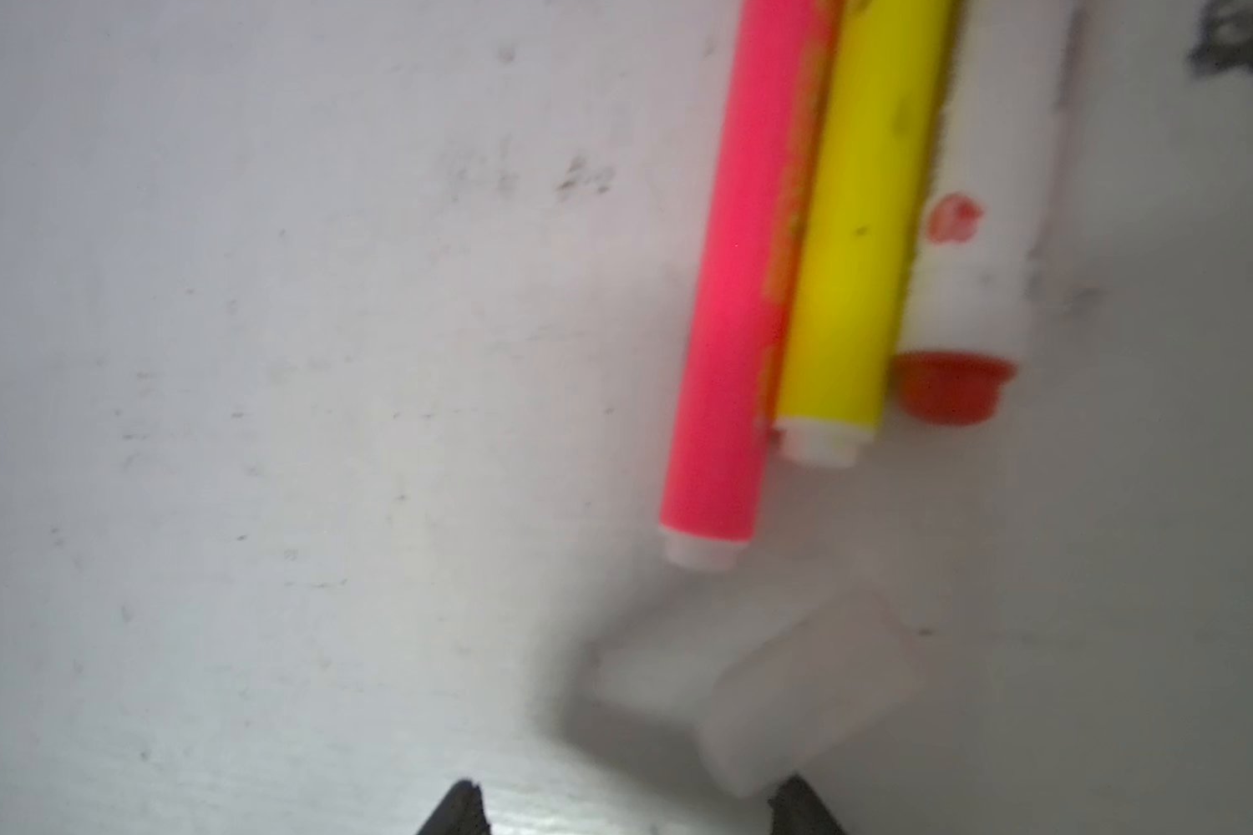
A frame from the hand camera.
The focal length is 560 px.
Which side of the photo is the yellow pen located at [890, 58] on, left or right?
=> right
Suppose the photo is turned upside down. Does the pink pen located at [717, 434] end up nearer the top than the translucent whitish pen cap located at [834, 670]?
=> no
When adding a border on one side to centre the yellow pen located at [890, 58], which side is left without a border, left or right?
=> left
